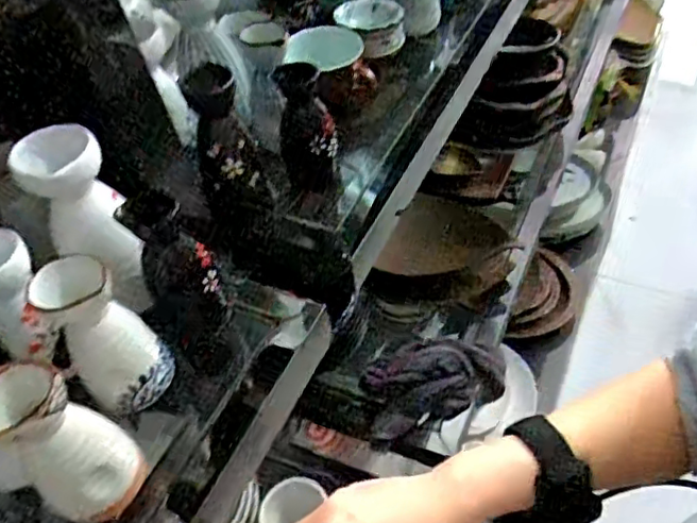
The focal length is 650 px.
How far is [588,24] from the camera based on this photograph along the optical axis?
1728 mm

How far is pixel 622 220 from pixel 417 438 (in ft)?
4.04

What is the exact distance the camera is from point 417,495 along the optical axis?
0.38m

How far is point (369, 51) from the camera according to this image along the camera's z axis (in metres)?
0.79

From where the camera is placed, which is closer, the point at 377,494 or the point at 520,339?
the point at 377,494

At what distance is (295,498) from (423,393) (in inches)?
8.71

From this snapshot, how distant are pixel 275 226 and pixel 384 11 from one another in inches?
12.80

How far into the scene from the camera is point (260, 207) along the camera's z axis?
667 mm

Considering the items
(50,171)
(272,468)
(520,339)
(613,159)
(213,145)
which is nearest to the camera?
(50,171)

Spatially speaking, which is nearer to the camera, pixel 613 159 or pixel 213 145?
pixel 213 145

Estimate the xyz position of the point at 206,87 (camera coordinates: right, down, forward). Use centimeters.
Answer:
(-12.5, -15.6, 59.2)

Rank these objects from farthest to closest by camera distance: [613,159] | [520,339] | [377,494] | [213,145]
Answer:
[613,159]
[520,339]
[213,145]
[377,494]

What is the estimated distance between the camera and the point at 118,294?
0.55 m

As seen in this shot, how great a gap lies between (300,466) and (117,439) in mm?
421

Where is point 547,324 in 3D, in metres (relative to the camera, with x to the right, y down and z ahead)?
(0.458, 0.145, 1.451)

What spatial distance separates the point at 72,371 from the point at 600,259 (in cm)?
172.9

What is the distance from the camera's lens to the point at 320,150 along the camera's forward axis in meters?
0.64

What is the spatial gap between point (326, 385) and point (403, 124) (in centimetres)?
37.6

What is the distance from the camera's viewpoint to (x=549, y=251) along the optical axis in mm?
1737

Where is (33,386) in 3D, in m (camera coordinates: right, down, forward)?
(-0.183, 0.073, 0.401)

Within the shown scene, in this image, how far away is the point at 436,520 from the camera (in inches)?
14.61

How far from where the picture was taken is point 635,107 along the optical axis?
2.00 m

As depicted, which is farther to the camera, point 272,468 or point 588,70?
point 588,70
